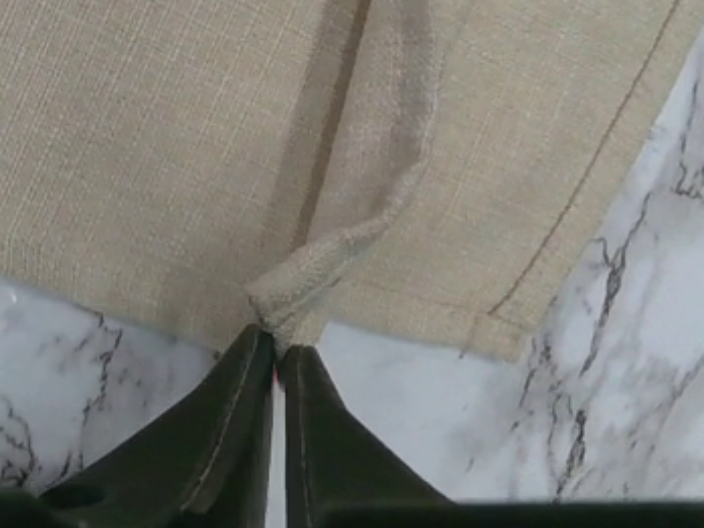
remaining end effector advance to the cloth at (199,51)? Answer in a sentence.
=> Counting only the direction the gripper points, the cloth at (199,51) is ahead of the jaw tips by 5.1 cm.
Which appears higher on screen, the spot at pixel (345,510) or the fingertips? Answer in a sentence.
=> The fingertips are higher in the image.
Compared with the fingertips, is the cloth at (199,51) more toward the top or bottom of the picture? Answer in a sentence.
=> The cloth at (199,51) is closer to the top edge than the fingertips.
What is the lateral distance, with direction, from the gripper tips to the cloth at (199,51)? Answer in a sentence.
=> Laterally, the cloth at (199,51) lies away from the gripper tips by 1.6 cm to the left.
